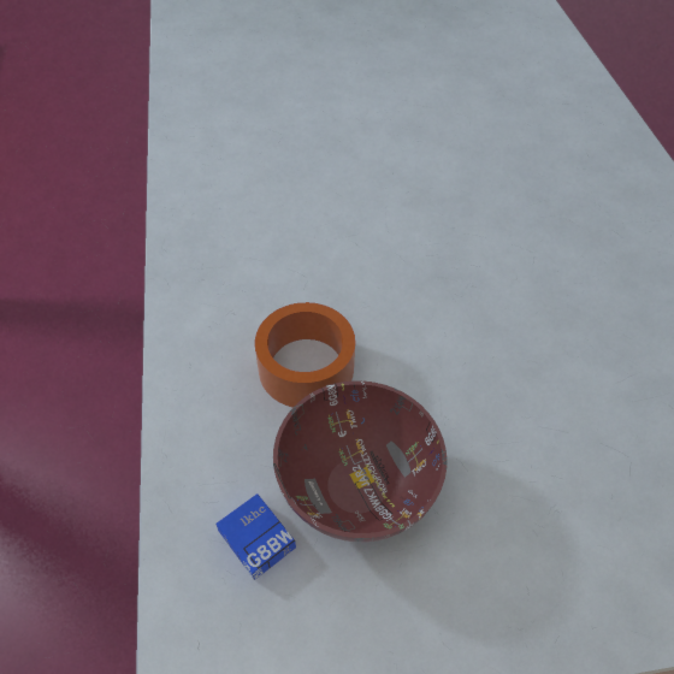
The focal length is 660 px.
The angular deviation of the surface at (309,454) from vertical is 43°.
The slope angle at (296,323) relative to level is 90°.
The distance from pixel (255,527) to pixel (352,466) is 110 millimetres.
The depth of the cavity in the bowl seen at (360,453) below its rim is 64 millimetres.
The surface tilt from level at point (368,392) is 78°.
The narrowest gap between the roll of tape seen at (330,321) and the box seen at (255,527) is 105 millimetres.
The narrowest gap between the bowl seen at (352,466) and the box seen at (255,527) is 23 millimetres.
